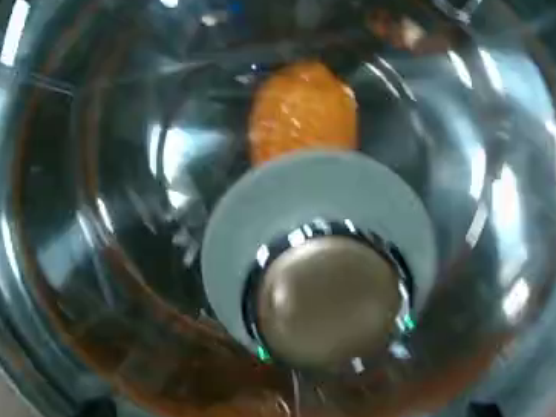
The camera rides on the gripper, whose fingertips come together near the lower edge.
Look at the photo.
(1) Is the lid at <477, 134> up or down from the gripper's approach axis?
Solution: up
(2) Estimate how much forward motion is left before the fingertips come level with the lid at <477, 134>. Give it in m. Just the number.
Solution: 0.113
